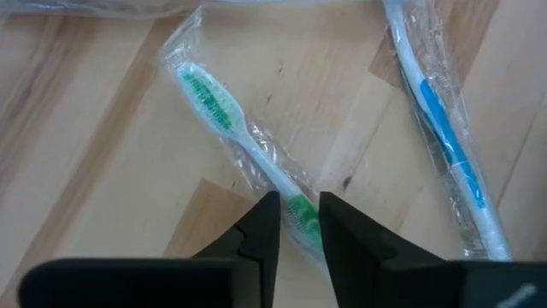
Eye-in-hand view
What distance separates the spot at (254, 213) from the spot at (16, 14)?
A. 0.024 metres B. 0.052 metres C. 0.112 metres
C

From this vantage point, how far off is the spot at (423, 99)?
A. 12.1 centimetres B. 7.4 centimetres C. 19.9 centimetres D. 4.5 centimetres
A

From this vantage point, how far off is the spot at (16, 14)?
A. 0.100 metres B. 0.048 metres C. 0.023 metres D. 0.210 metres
A

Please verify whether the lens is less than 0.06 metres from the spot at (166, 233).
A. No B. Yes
A

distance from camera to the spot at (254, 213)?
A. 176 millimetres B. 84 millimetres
B

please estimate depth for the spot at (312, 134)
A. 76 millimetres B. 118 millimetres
B

